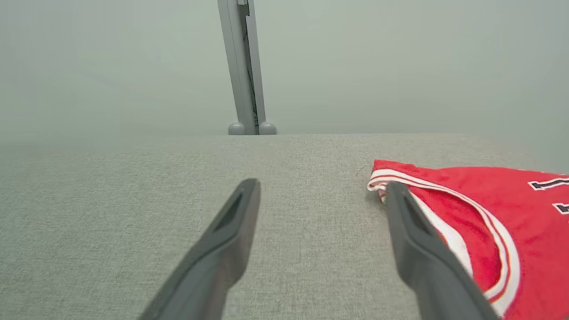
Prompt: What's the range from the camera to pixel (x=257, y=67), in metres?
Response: 0.672 metres.

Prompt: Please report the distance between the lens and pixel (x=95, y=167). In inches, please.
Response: 15.3 inches.

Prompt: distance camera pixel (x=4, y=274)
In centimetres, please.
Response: 25.9 centimetres.

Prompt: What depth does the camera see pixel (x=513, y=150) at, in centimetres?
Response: 38.4 centimetres.

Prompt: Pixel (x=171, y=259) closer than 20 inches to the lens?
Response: Yes.

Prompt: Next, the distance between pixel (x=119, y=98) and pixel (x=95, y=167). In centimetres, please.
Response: 41.3 centimetres.

